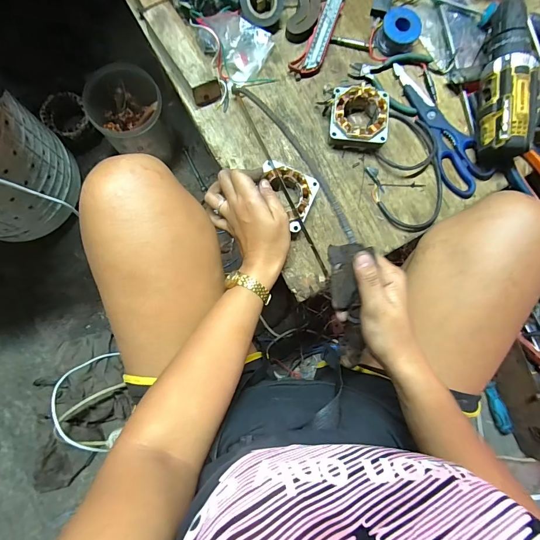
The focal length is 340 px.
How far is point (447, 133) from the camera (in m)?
0.469
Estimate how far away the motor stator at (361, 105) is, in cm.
45.5
